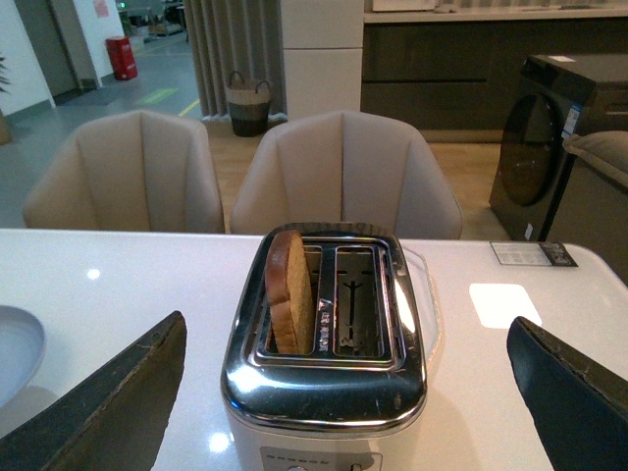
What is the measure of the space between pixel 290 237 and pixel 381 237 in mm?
111

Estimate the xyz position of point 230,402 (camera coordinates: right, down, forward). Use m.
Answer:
(-0.058, 0.113, 0.270)

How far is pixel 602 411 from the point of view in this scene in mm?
71

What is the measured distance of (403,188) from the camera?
0.891 metres

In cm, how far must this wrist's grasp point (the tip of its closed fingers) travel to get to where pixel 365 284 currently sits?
34.2

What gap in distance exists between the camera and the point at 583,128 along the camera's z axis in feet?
4.892

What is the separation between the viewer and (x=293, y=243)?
14.25 inches

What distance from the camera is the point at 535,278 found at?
66.1cm

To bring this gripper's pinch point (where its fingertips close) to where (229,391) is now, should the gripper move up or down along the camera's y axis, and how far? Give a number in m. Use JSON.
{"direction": "down", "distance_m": 0.084}

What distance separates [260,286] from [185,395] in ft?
0.705

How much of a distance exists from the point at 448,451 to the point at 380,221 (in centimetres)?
57.8

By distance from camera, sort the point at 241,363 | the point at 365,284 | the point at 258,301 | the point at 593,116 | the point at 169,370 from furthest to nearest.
the point at 593,116 > the point at 365,284 > the point at 258,301 > the point at 241,363 > the point at 169,370

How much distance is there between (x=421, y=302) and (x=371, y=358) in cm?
34.6

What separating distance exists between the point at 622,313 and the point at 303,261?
533mm

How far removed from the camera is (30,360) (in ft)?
1.378

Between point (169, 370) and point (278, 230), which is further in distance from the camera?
point (278, 230)

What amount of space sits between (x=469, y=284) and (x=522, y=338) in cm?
59.7

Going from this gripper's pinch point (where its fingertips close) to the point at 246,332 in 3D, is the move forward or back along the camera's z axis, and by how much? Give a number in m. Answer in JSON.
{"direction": "forward", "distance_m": 0.216}

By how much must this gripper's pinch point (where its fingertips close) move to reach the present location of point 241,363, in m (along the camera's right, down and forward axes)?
(-0.061, 0.069, 0.189)

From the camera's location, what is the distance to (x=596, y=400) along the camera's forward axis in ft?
0.237

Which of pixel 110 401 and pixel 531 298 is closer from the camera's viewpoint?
pixel 110 401

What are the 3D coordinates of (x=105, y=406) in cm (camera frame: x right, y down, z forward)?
(-3.6, 2.9, 6.7)

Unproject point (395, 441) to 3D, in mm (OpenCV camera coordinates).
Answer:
(56, 137, 264)

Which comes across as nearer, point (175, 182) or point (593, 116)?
point (175, 182)

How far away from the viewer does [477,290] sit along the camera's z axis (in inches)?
25.04

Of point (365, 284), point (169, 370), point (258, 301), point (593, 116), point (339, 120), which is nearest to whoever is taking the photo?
point (169, 370)

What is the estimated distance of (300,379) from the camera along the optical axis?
0.275 meters
